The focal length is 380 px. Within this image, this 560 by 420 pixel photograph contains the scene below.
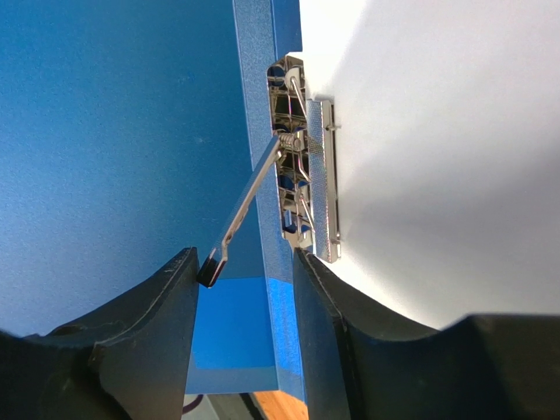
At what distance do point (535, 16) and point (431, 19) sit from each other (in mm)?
24

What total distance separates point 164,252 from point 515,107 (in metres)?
0.18

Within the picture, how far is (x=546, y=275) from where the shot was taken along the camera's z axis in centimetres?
10.2

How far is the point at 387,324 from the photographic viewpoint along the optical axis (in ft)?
0.24

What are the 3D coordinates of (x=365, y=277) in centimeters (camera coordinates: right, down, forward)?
(3.5, 2.8, 15.8)

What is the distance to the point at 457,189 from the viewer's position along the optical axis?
112 mm

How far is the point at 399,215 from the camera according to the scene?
0.13 metres

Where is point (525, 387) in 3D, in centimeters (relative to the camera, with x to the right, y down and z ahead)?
(2.0, 1.4, 3.2)

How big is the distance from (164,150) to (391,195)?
0.392 ft

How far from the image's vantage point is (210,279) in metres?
0.14

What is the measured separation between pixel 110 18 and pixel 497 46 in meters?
0.16

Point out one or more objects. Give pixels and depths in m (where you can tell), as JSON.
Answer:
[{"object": "slim metal clip lever", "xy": [246, 206]}, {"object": "royal-blue flat folder", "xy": [53, 132], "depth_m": 0.186}]

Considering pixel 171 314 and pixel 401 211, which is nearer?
pixel 171 314

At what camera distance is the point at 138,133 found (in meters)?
0.19

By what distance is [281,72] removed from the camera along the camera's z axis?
148 mm

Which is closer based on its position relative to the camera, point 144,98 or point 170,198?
point 144,98

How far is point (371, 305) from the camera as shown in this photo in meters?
0.09

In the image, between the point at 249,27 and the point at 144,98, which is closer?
the point at 249,27
